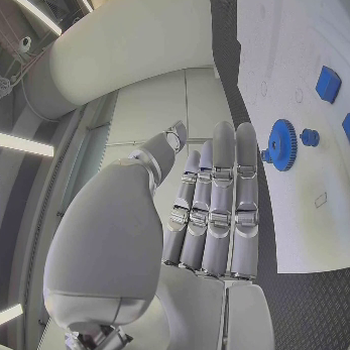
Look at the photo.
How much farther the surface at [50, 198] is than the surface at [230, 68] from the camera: 3.1 feet.
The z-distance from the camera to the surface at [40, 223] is 4.1 feet.
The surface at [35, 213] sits 3.8 feet from the camera.
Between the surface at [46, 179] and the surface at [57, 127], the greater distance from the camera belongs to the surface at [57, 127].
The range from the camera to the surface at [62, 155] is 4.8 feet.
